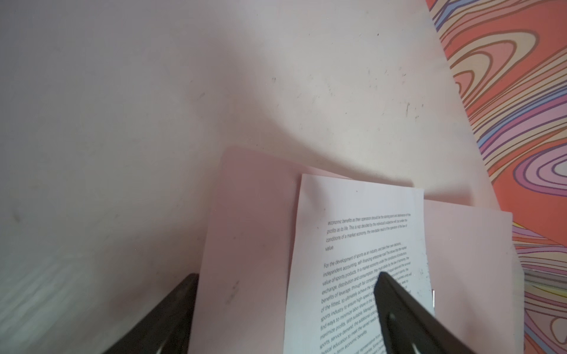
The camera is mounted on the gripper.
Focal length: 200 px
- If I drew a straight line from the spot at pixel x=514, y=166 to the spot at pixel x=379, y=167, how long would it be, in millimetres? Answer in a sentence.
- The estimated distance from the spot at pixel x=379, y=167 to the spot at pixel x=514, y=166 is 528 millimetres.
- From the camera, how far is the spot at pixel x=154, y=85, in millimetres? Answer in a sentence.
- The spot at pixel x=154, y=85 is at a depth of 103 millimetres.
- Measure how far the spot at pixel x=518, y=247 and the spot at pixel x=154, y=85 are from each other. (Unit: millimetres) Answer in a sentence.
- A string stretched from the spot at pixel x=518, y=247 to the spot at pixel x=154, y=85 would measure 999 millimetres.
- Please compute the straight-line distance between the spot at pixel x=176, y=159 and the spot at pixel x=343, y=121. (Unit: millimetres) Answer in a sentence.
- A string stretched from the spot at pixel x=176, y=159 to the spot at pixel x=343, y=121 would measure 141 millimetres.
